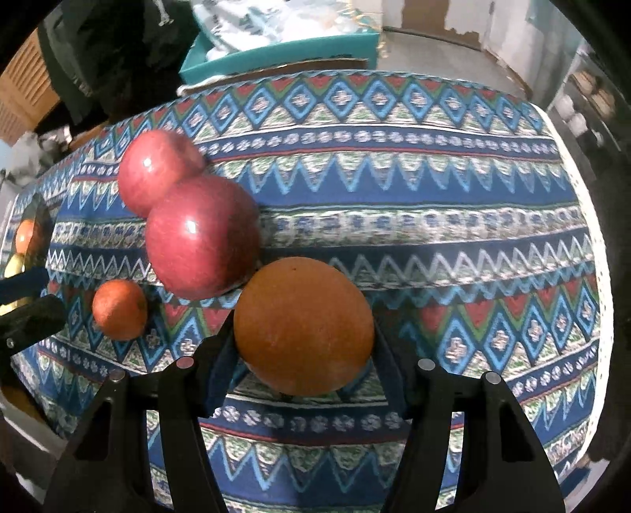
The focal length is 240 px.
1. pixel <133, 82> or pixel <218, 306> nearer to camera
A: pixel <218, 306> B: pixel <133, 82>
A
2. Distance from camera to pixel <208, 369>: does it exceed 4.9 inches?
A: Yes B: No
B
3. Find the distance between pixel <279, 409> and the camera.
A: 2.7 inches B: 1.5 inches C: 5.0 inches D: 9.1 inches
C
4. What's the range from the camera to pixel <499, 153>?
A: 2.9 inches B: 6.1 inches C: 12.6 inches D: 26.1 inches
B
5. What's the camera's distance to pixel <314, 125>?
A: 7.2 inches B: 39.5 inches C: 12.7 inches D: 22.4 inches
A
6. For the log: distance between pixel <279, 409> and pixel <135, 281>?
A: 11.2 inches B: 20.9 inches C: 6.0 inches D: 38.9 inches
C
